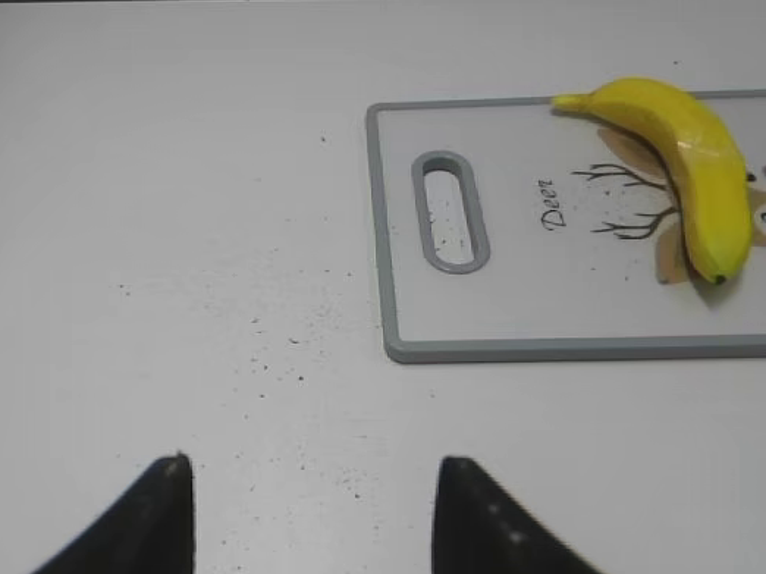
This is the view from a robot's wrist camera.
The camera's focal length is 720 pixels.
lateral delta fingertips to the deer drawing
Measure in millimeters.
222 millimeters to the right
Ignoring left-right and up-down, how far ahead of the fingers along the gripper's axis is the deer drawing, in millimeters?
383 millimeters
